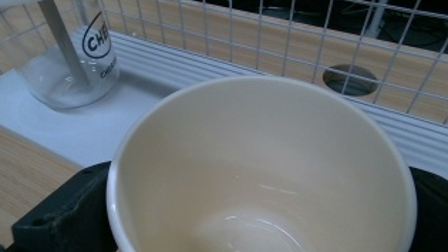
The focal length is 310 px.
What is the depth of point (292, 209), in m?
0.140
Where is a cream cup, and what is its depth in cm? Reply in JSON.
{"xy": [260, 211], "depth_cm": 14.9}
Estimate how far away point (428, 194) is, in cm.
7.8
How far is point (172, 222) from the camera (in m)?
0.121
